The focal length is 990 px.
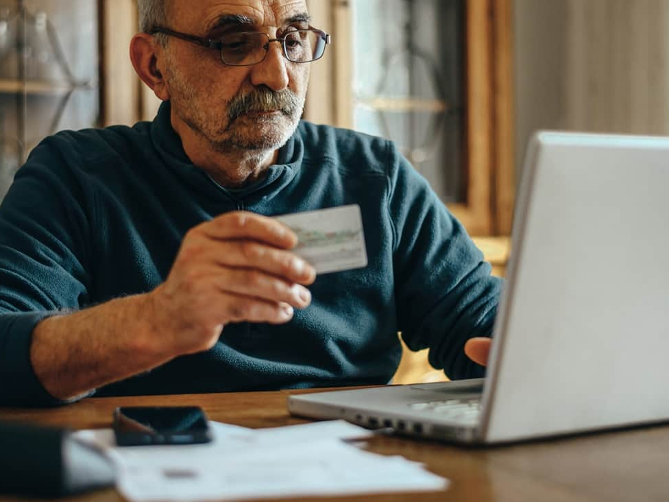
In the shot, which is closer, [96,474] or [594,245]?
[96,474]

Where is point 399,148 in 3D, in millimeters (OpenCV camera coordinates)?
(194, -304, 2952)

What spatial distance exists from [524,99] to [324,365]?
210 centimetres

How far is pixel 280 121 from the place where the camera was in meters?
1.56

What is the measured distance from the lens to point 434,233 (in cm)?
167

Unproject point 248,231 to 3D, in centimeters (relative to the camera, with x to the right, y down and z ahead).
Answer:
(-8, -2, 88)

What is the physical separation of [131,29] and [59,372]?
1623 mm

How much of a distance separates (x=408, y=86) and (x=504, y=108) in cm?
31

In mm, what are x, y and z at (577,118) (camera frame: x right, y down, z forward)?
(776, -424, 3191)

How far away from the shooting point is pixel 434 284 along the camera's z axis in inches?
63.8

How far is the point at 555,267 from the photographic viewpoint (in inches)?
30.7

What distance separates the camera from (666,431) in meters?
0.93

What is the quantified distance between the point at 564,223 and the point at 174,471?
0.35 meters

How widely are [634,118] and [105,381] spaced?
2.32 metres

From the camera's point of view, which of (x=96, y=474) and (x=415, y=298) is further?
(x=415, y=298)

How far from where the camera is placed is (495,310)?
61.6 inches

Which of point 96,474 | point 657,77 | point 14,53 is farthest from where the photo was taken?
point 657,77

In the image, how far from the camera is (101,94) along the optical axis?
2.49m

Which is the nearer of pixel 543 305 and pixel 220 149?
pixel 543 305

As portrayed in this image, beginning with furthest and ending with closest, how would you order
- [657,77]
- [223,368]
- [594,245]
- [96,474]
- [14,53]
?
[657,77] > [14,53] > [223,368] > [594,245] > [96,474]

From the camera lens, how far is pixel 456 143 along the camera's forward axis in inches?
120

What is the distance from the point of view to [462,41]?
3029mm

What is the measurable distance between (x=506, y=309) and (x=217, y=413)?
369 millimetres
